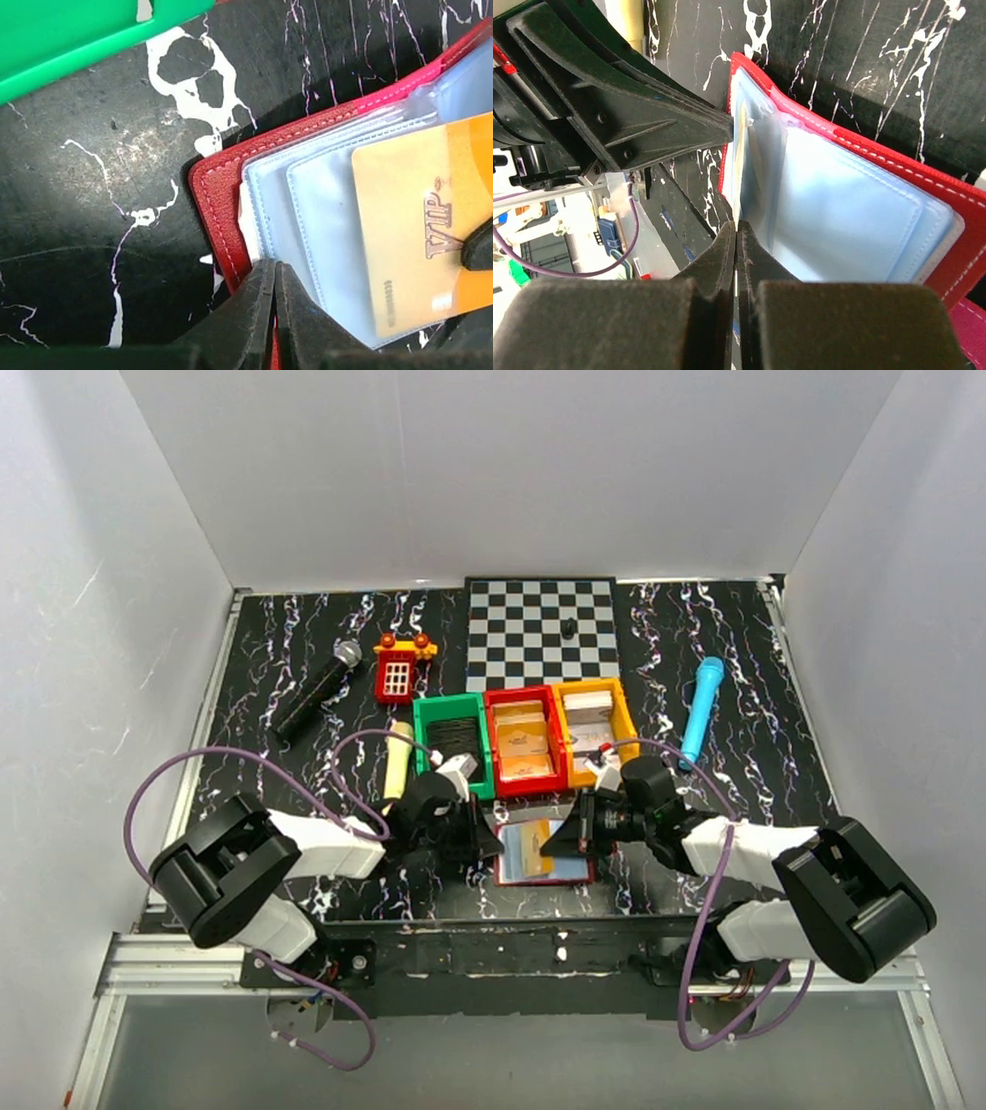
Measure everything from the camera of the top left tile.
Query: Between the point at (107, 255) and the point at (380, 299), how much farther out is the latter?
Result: around 4.2 centimetres
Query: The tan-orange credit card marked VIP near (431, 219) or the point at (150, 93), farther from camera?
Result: the tan-orange credit card marked VIP near (431, 219)
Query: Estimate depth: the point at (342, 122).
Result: around 14.4 centimetres
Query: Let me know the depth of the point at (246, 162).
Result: around 13.3 centimetres
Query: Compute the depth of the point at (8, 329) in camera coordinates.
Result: around 10.7 centimetres
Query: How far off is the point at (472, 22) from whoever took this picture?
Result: around 21.0 centimetres
